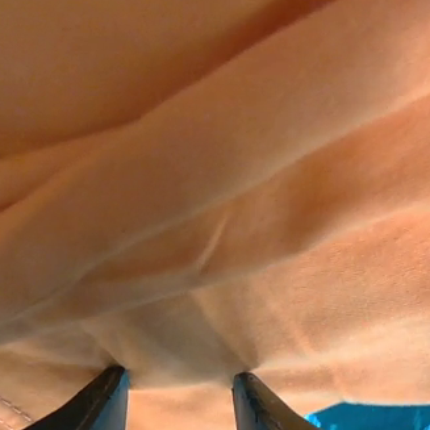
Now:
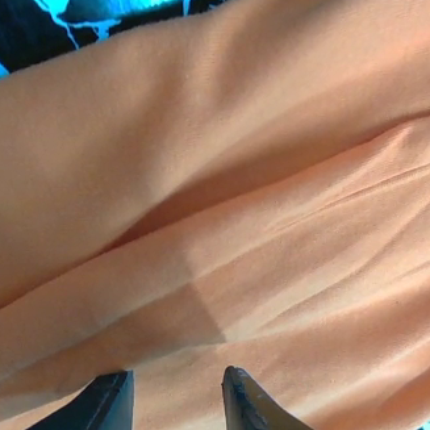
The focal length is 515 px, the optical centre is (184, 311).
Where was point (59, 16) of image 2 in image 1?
out of view
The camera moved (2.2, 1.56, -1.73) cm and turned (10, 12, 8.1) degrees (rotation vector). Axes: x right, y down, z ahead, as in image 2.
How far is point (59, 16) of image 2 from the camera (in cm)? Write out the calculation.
Same point in image 1: out of view, so can't triangulate
Depth by eye ≈ 9.3 cm
